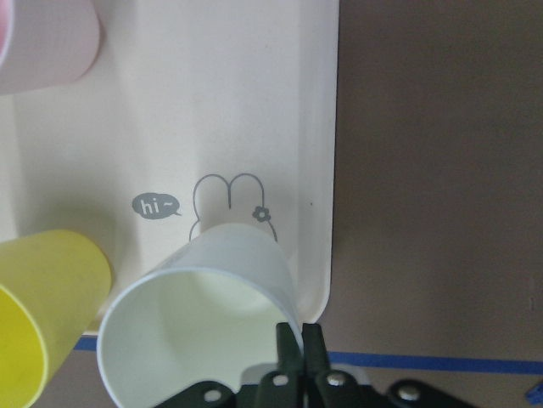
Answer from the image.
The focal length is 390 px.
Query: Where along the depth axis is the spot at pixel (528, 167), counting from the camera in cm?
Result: 21.9 cm.
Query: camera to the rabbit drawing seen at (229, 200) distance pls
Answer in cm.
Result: 23.2 cm.
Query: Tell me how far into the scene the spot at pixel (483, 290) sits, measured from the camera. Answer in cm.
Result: 24.0 cm.
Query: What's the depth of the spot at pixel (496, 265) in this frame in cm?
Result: 23.5 cm.
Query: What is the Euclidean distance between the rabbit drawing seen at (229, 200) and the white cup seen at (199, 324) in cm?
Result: 7.1 cm.
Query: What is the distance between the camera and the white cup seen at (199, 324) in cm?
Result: 20.9 cm.
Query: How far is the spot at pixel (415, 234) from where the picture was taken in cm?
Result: 23.3 cm.
